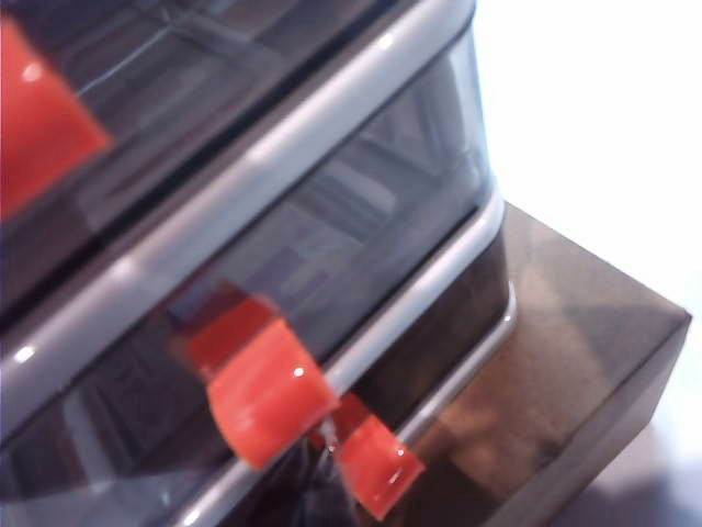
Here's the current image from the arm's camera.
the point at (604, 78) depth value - 31.2 centimetres.
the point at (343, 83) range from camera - 7.6 centimetres.
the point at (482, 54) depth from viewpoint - 36.4 centimetres.
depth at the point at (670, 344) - 14.2 centimetres.
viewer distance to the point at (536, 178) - 28.7 centimetres.
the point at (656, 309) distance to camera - 14.2 centimetres.
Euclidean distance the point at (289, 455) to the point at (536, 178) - 24.3 centimetres.
